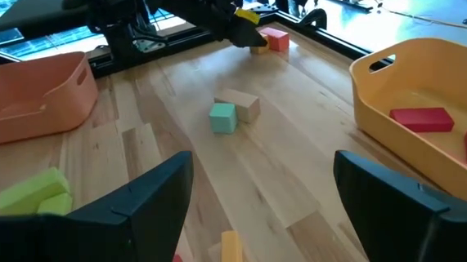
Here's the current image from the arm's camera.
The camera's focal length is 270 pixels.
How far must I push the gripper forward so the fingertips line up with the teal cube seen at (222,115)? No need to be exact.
Roughly 9 inches
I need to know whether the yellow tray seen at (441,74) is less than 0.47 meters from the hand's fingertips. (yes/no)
Yes
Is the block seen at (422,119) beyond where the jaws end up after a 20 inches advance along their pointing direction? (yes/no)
No
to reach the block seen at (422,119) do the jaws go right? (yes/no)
Yes
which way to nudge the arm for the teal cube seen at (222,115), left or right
Left
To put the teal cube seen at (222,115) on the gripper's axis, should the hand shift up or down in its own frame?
Down
